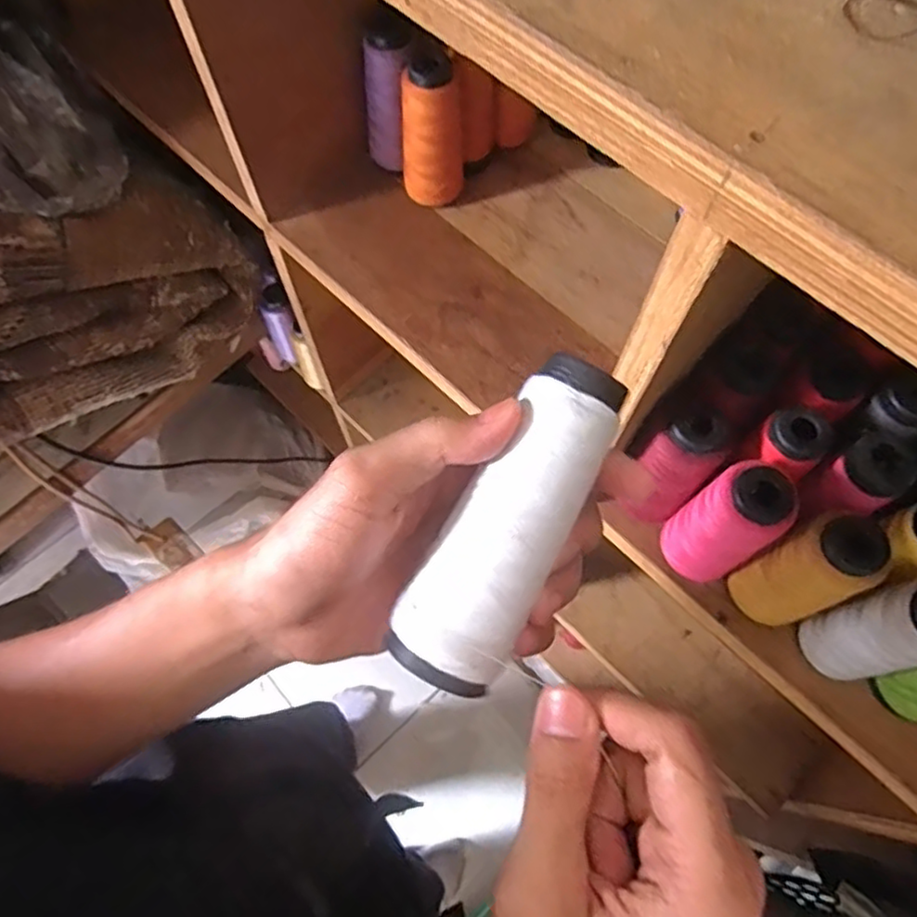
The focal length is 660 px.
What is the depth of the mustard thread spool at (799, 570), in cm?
37.1
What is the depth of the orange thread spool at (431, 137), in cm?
49.7
